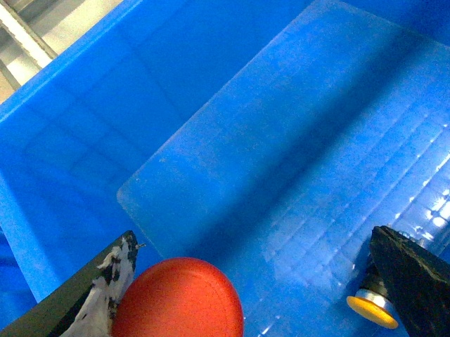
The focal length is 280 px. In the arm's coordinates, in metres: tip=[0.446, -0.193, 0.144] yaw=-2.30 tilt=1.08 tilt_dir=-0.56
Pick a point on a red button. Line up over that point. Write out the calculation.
Red button: at (179, 298)
Going straight down, the gripper lands at: (311, 297)
Error right in the picture ≈ -0.017 m
Error up in the picture ≈ -0.021 m
Picture right, in the arm's axes = (cos(yaw), sin(yaw)) = (cos(-2.30), sin(-2.30)) = (-0.666, -0.746)
Picture up, in the arm's axes = (-sin(yaw), cos(yaw)) = (0.746, -0.666)
Move = error right × picture right + error up × picture up = -0.017 × (-0.666, -0.746) + (-0.021) × (0.746, -0.666) = (-0.004, 0.027) m
Goal = tip + move = (0.446, -0.193) + (-0.004, 0.027) = (0.442, -0.166) m
Distance to move = √((-0.004)² + 0.027²) = 0.027 m
Lined up before the move (within 0.02 m)? 0.027 ≥ 0.02, so no
